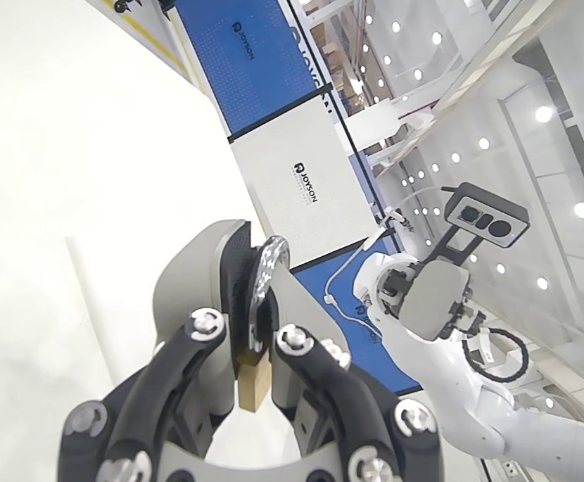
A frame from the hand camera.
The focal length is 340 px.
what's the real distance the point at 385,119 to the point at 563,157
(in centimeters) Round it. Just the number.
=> 234
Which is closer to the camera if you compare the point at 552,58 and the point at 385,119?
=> point at 552,58
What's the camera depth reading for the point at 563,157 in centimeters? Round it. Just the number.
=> 441
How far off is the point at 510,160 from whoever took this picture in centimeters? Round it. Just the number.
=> 523
